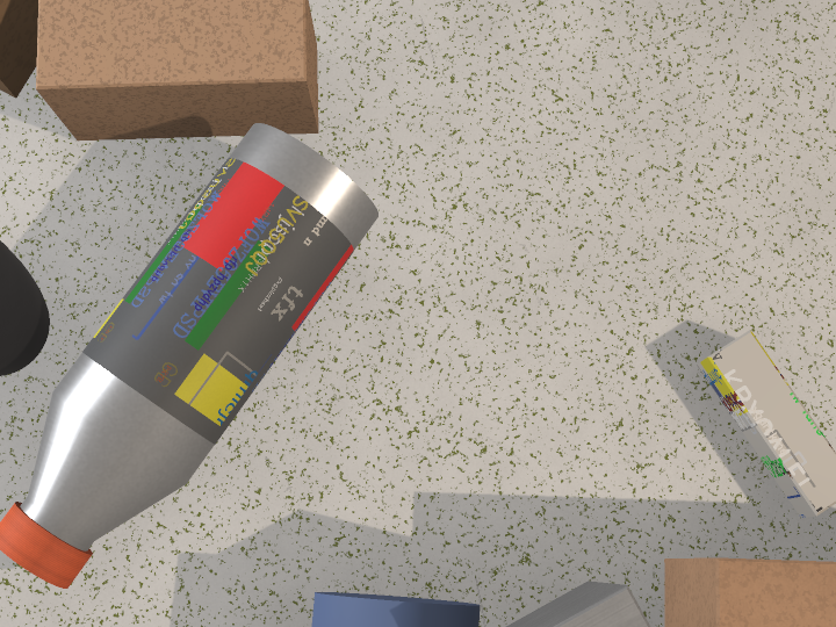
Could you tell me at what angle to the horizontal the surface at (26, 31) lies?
90 degrees
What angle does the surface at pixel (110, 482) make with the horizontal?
37 degrees
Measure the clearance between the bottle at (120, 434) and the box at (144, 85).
0.7 centimetres
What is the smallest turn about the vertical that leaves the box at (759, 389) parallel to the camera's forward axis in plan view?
32 degrees
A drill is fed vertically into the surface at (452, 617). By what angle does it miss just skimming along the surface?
49 degrees
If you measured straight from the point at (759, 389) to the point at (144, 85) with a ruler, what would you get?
22.8 centimetres
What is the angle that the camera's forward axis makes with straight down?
11 degrees
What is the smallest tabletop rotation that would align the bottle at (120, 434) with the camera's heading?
35 degrees
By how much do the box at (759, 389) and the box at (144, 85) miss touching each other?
16.0 centimetres
